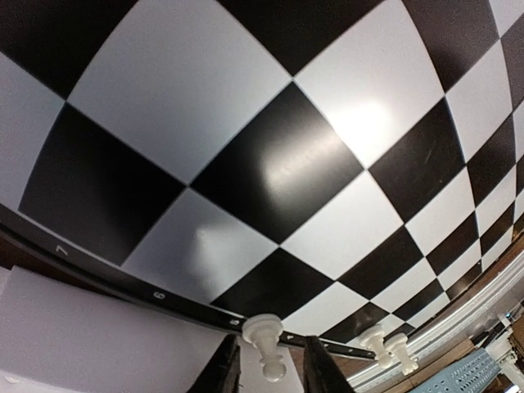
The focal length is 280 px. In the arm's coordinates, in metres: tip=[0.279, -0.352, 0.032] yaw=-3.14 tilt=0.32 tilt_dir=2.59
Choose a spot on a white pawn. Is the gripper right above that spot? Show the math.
White pawn: at (263, 329)
Where the gripper would land: (272, 348)
Offset right in the picture: about -0.002 m
Offset up in the picture: about 0.006 m
Picture right, in the arm's axes = (cos(yaw), sin(yaw)) = (cos(-3.14), sin(-3.14)) = (-1.000, -0.002)
Picture up, in the arm's axes = (-sin(yaw), cos(yaw)) = (0.002, -1.000)
Move = offset right * picture right + offset up * picture up = -0.002 * (-1.000, -0.002) + 0.006 * (0.002, -1.000) = (0.002, -0.006) m
New position = tip + move = (0.279, -0.352) + (0.002, -0.006) = (0.281, -0.358) m
Length of the move = sqrt(0.002^2 + (-0.006)^2) = 0.006 m
Lined up (within 0.02 m)? 0.006 < 0.02, so yes
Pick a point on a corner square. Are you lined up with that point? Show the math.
Corner square: at (93, 191)
Where the gripper would land: (272, 348)
Offset right in the picture: about -0.039 m
Offset up in the picture: about 0.069 m
Picture right, in the arm's axes = (cos(yaw), sin(yaw)) = (cos(-3.14), sin(-3.14)) = (-1.000, -0.002)
Picture up, in the arm's axes = (-sin(yaw), cos(yaw)) = (0.002, -1.000)
Move = offset right * picture right + offset up * picture up = -0.039 * (-1.000, -0.002) + 0.069 * (0.002, -1.000) = (0.039, -0.069) m
New position = tip + move = (0.279, -0.352) + (0.039, -0.069) = (0.318, -0.421) m
Length of the move = sqrt(0.039^2 + (-0.069)^2) = 0.079 m
Lined up (within 0.02 m)? 0.079 >= 0.02, so no
